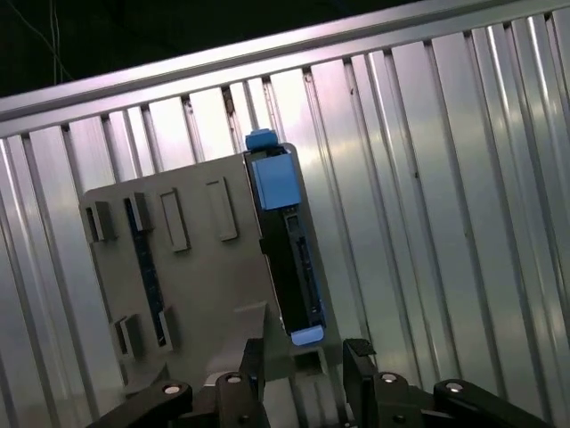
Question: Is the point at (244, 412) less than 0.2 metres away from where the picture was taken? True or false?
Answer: True.

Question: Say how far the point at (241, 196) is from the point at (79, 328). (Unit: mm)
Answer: ~207 millimetres.

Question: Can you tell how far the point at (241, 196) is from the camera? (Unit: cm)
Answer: ~33.1 centimetres.

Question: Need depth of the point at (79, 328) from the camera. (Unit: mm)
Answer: ~344 millimetres.

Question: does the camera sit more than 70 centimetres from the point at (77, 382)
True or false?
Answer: False.

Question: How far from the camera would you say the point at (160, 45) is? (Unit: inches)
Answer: ~46.1 inches.

